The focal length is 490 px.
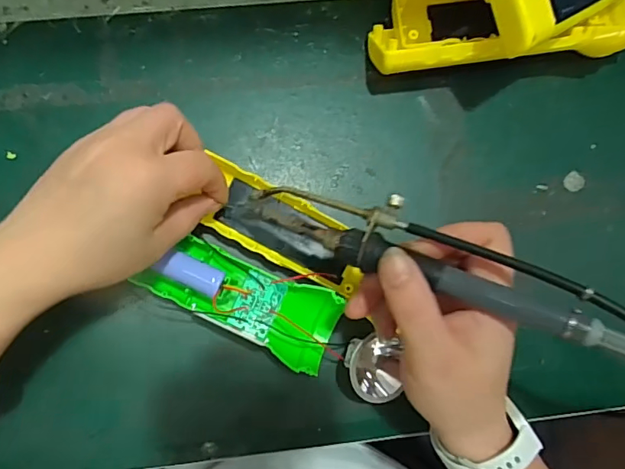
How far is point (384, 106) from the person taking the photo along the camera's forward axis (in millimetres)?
345

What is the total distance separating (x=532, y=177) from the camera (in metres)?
0.36

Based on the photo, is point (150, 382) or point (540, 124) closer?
point (150, 382)

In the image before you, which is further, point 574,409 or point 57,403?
point 574,409

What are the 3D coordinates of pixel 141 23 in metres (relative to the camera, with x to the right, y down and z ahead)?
(-0.116, -0.141, 0.327)

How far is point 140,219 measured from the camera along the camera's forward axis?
0.763 ft

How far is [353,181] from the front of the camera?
0.34 metres

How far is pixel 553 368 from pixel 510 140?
159 millimetres

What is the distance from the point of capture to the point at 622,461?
2.478 ft

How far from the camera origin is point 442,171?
1.138 ft

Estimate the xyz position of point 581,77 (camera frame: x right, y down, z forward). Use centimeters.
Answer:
(18.8, -11.0, 36.9)

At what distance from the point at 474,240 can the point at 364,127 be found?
12.9 cm

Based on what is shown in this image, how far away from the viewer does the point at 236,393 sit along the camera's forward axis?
31.0 centimetres

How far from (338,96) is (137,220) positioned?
172 mm

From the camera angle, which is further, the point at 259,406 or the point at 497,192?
the point at 497,192

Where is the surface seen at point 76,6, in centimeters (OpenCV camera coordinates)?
(-15.8, -15.1, 32.1)

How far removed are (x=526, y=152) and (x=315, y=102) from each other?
15.2cm

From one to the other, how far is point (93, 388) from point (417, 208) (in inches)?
9.58

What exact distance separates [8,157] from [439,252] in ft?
0.90

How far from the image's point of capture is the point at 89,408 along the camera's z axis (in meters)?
0.29

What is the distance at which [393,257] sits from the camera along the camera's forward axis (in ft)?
0.78
